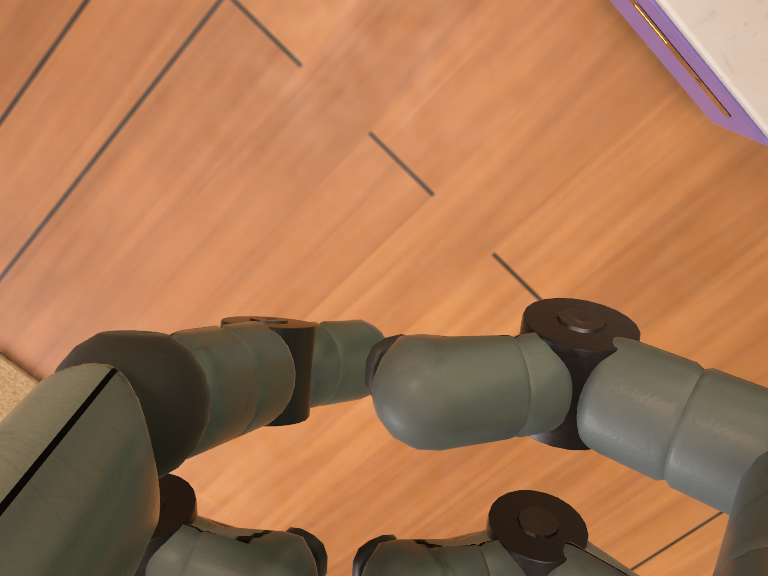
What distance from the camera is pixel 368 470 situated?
1.192 meters

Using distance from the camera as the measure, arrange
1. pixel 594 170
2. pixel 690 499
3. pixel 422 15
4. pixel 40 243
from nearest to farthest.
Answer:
pixel 422 15 < pixel 594 170 < pixel 40 243 < pixel 690 499

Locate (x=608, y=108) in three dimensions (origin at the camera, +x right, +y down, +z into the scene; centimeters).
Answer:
(31.0, -24.8, 92.7)

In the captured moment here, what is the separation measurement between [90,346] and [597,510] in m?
1.265

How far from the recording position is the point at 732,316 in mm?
1044

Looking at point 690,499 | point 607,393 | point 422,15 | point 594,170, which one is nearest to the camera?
point 607,393

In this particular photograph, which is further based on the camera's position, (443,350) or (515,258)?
(515,258)

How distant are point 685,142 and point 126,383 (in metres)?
1.002

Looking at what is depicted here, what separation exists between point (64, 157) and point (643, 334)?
921 mm

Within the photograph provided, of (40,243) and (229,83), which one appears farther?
(40,243)

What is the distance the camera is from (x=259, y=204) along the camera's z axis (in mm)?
1004

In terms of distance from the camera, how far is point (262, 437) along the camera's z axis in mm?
1173

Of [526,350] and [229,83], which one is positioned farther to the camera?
[229,83]

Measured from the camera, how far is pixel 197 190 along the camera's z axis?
0.999 meters

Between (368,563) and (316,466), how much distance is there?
1.129m

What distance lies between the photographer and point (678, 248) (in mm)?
1004

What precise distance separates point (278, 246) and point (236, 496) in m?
0.499

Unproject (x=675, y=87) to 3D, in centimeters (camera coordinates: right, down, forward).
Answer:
(39.6, -27.2, 91.3)

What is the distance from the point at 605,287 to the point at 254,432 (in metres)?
0.634

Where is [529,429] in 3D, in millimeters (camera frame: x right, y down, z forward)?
(19, 19, 90)

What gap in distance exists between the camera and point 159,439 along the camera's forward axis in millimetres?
77

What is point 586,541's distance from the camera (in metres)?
0.106

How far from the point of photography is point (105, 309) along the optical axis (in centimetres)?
108.5
